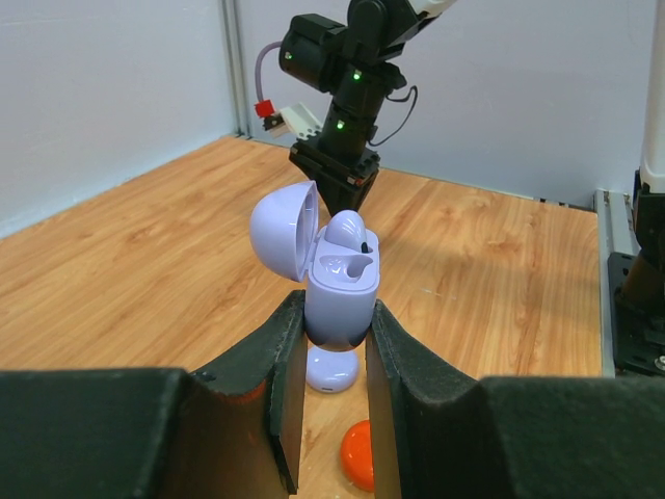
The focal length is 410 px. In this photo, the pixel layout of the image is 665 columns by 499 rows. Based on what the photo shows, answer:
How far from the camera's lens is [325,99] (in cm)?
82.3

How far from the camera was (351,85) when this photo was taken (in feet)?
1.355

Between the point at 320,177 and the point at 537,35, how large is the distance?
415 millimetres

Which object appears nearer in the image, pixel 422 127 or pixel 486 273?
pixel 486 273

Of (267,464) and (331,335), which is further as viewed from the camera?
(331,335)

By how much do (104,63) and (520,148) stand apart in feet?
2.275

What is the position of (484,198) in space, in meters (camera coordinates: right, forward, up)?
(0.233, 0.648, 0.088)

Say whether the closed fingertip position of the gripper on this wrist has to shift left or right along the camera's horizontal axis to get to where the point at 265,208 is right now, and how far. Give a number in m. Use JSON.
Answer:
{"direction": "left", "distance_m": 0.020}

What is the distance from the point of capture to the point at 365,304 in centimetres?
10.8

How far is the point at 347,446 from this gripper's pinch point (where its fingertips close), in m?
0.182

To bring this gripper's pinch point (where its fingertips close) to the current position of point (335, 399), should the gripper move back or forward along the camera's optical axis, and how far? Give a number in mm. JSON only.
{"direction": "forward", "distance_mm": 190}

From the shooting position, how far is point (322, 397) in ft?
1.116

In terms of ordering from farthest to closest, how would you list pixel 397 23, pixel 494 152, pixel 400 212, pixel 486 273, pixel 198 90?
pixel 198 90 > pixel 494 152 > pixel 400 212 > pixel 486 273 > pixel 397 23

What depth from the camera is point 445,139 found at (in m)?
0.754

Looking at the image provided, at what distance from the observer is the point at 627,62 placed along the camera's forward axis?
579 millimetres

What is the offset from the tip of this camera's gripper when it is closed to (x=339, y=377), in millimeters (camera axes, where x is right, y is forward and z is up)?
(1, 187, -85)

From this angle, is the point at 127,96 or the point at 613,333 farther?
the point at 127,96

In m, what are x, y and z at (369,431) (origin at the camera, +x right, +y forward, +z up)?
(0.022, 0.294, -0.130)

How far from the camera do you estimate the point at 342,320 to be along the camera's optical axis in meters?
0.108

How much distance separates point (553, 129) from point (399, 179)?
26.4 centimetres

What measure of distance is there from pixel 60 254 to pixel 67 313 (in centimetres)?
12.5

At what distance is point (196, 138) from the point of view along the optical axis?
836mm

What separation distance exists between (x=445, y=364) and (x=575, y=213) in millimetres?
626

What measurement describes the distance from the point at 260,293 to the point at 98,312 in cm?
16.8

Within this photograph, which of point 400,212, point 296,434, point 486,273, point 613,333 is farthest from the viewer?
point 400,212

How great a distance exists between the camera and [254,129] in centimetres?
93.5

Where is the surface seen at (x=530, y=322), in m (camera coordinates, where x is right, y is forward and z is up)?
(0.197, 0.416, -0.072)
